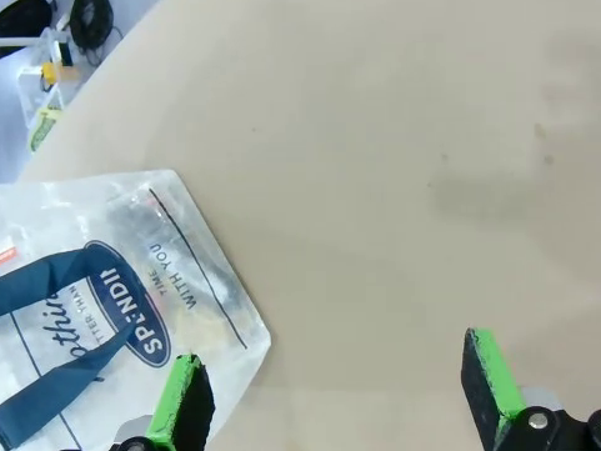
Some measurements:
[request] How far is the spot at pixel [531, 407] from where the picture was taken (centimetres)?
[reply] Looking through the camera, the spot at pixel [531, 407] is about 8.3 centimetres away.
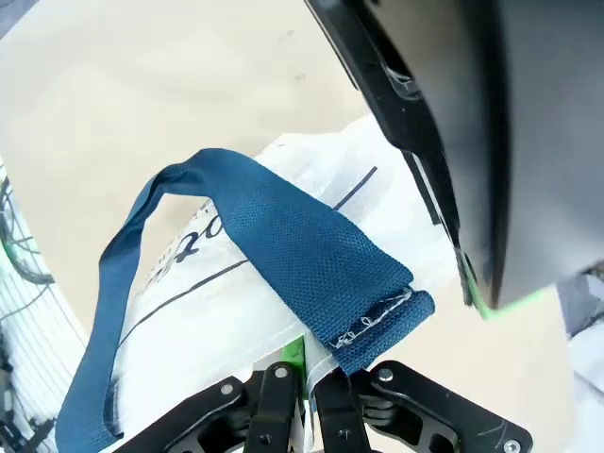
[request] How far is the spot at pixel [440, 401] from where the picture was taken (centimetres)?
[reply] Looking through the camera, the spot at pixel [440, 401] is about 7.8 centimetres away.
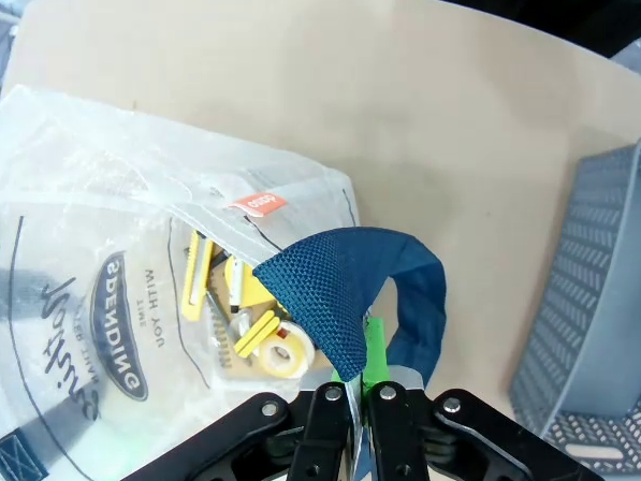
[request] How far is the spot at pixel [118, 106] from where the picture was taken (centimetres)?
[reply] Looking through the camera, the spot at pixel [118, 106] is about 47.0 centimetres away.
